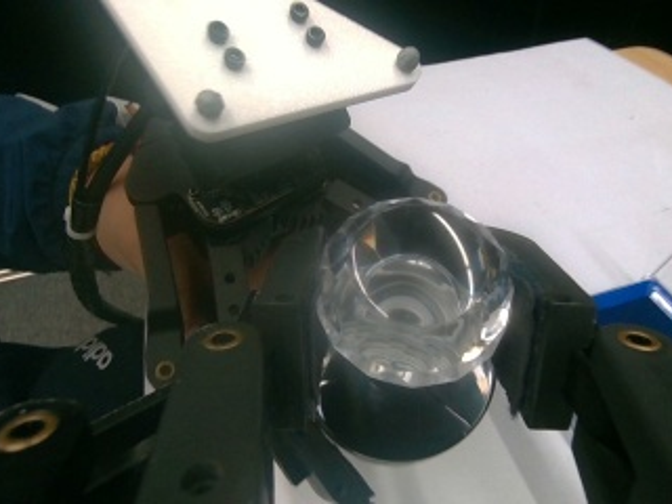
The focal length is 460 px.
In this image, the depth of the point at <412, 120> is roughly 40 cm.
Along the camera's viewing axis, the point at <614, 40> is 120 cm out.
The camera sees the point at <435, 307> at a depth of 8 cm.
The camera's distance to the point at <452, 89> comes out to 44 cm.
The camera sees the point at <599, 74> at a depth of 45 cm.
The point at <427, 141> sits 37 cm from the camera.
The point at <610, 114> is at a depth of 39 cm.
